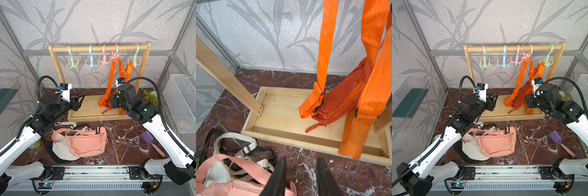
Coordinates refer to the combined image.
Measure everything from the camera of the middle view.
What's the length of the vector from the brighter orange bag located at x=355, y=139 to pixel x=290, y=74 (meters)? Leave out the unit.
0.527

I'm wondering how far the red-orange bag located at x=342, y=102 is from pixel x=252, y=164. Measure in meters. Leave out the unit.
0.399

which is nearer, the red-orange bag located at x=342, y=102 or the brighter orange bag located at x=355, y=139
brighter orange bag

